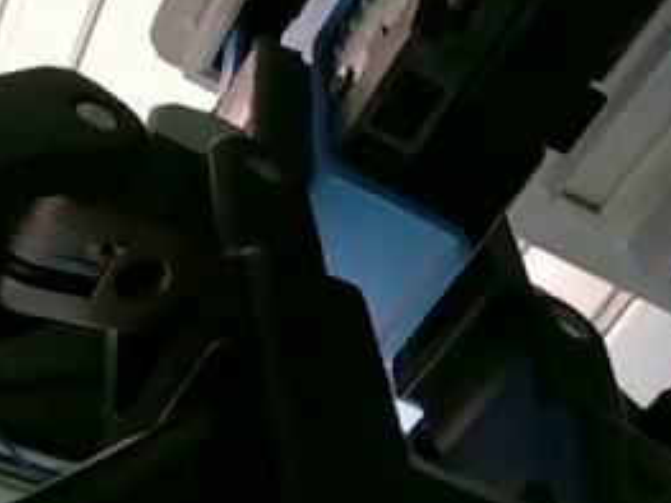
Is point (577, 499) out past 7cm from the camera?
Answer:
Yes
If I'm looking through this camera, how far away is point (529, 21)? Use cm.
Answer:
I'd estimate 11.7cm.
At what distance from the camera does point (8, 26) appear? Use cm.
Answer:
About 26.5cm from the camera.
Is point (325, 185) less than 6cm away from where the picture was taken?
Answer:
No
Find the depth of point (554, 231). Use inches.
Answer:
Its depth is about 11.6in.
